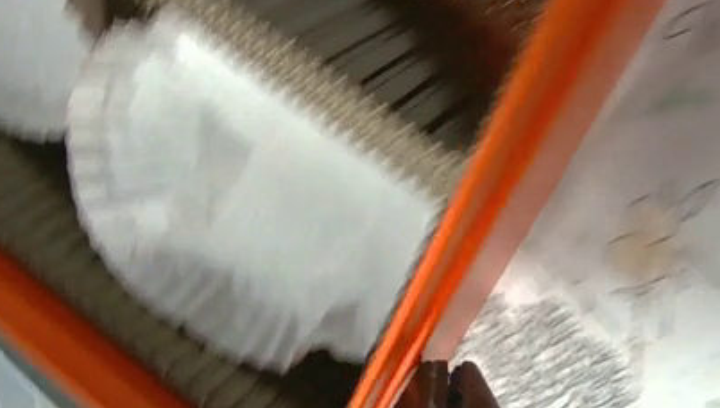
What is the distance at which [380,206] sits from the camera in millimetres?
166

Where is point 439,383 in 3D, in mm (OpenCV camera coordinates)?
(13, 29, 121)

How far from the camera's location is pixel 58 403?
0.353 metres

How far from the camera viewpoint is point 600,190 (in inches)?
5.95

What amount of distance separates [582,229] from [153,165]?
10.2 centimetres

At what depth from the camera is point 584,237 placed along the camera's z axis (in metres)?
0.158

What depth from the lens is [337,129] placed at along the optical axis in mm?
152

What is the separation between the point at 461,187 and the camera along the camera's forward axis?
0.421 ft

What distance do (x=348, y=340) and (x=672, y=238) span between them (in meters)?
0.079

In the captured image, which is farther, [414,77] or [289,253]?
[289,253]

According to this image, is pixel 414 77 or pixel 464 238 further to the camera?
pixel 414 77

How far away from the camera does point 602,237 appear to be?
0.510 feet

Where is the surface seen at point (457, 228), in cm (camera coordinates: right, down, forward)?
(1.7, 0.4, 12.9)

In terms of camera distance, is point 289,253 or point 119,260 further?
point 119,260

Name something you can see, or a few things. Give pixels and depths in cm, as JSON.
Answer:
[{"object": "liners", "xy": [228, 203], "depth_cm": 18.9}, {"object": "orange wall", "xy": [550, 124], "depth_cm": 12.4}]

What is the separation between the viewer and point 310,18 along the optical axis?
0.505ft

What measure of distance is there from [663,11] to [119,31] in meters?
0.119

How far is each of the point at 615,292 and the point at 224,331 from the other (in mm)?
100
